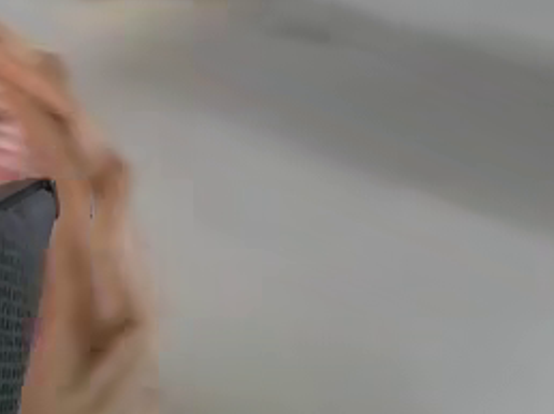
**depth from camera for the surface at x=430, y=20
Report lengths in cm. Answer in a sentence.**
Relative to the camera, the surface at x=430, y=20 sits at a depth of 32.6 cm.

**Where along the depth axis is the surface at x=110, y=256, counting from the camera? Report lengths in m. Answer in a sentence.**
The depth of the surface at x=110, y=256 is 0.136 m.

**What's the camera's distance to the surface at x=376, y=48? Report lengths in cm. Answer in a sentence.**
The surface at x=376, y=48 is at a depth of 31.5 cm.

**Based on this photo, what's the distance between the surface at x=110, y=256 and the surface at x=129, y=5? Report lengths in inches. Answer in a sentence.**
The Euclidean distance from the surface at x=110, y=256 to the surface at x=129, y=5 measures 8.7 in.

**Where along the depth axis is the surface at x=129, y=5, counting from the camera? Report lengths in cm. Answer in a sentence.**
From the lens, the surface at x=129, y=5 is about 33.5 cm away.

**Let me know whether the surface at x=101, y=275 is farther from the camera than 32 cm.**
nope

